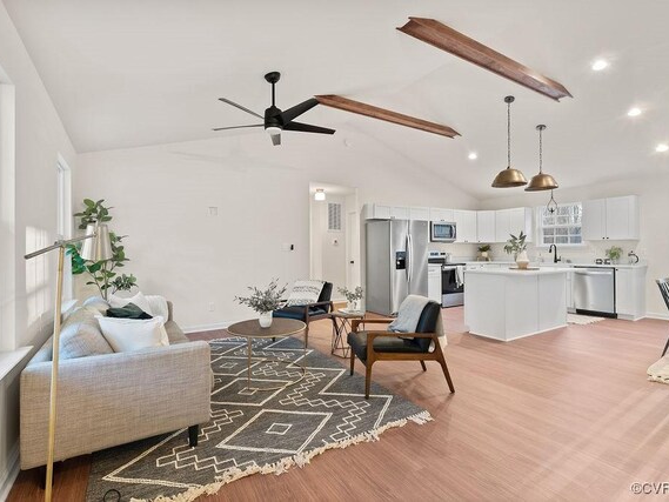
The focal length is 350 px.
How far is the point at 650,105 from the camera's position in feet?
14.1

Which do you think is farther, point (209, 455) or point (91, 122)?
point (91, 122)

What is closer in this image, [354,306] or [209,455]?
[209,455]

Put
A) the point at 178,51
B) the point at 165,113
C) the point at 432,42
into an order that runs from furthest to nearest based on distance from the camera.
the point at 165,113 > the point at 432,42 > the point at 178,51

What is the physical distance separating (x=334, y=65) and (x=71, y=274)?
3.80 metres

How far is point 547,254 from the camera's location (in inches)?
284

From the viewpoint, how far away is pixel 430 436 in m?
2.27

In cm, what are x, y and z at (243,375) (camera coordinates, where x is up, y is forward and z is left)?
(-118, 331, 86)

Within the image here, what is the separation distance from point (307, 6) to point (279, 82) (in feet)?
4.04

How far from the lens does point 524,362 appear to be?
12.0ft

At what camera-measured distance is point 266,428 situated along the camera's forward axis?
237cm

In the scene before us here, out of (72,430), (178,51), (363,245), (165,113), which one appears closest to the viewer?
(72,430)

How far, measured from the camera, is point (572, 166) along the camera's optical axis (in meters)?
6.00

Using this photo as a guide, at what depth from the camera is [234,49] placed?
2582 mm

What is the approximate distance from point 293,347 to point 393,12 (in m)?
3.47

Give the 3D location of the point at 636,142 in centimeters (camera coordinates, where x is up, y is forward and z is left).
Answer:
(153, 508, -426)

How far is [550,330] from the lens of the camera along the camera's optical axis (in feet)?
16.4

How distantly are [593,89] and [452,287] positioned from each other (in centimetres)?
396

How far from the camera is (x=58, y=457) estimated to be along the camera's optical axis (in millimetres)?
1780

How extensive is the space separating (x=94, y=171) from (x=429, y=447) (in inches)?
191

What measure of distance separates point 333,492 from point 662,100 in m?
5.39

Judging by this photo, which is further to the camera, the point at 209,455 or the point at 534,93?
the point at 534,93

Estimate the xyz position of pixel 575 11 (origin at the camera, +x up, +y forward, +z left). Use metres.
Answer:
(2.11, 3.15, -2.11)
